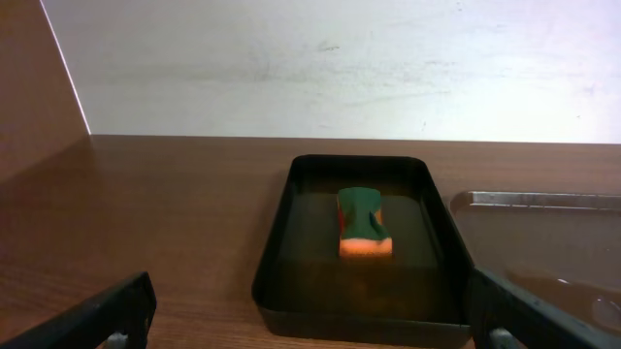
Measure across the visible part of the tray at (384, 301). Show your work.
Actual size ~ 19.2 cm
Opposite edges: (265, 247), (466, 253)
Size in the image = sqrt((466 - 265)**2 + (253 - 247)**2) = 201 px
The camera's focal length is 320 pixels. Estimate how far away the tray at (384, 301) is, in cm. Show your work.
Depth = focal length * actual size / size in the image = 320 * 19.2 / 201 = 30.6 cm
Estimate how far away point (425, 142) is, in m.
0.60
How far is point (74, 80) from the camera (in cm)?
62.3
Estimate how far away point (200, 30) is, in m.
0.55
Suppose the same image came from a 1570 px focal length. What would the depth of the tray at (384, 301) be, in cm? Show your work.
Depth = focal length * actual size / size in the image = 1570 * 19.2 / 201 = 150.0 cm
